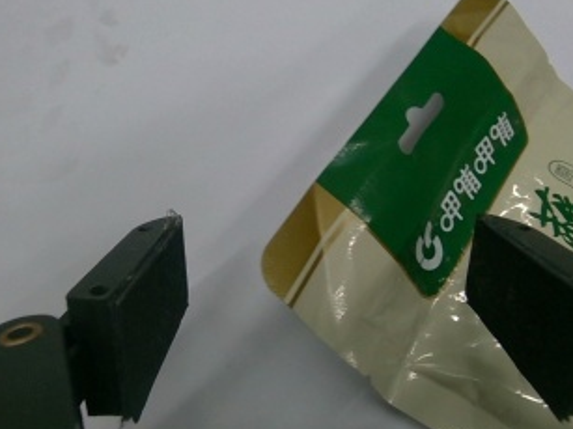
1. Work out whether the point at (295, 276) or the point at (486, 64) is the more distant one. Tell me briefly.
The point at (486, 64), I'd say.
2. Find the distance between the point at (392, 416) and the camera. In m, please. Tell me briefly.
Roughly 0.106 m from the viewpoint.
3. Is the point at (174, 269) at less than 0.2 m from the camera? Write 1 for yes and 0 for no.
1
